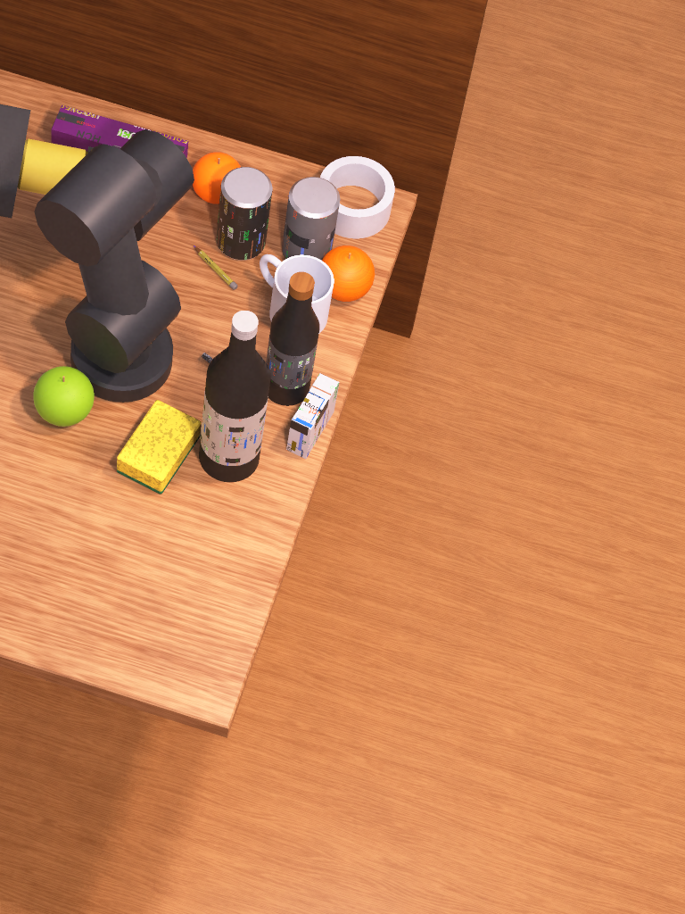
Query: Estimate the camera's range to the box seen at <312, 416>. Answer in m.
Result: Approx. 2.92m.
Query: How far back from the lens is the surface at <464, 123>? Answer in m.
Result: Approx. 4.19m.
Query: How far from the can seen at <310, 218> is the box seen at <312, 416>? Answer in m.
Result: Approx. 0.27m.
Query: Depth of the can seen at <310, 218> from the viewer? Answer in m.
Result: Approx. 3.01m.
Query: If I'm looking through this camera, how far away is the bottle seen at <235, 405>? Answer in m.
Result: Approx. 2.79m.
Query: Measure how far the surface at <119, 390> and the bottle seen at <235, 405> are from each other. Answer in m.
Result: Approx. 0.23m.
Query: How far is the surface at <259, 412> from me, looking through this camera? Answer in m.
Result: Approx. 2.82m.
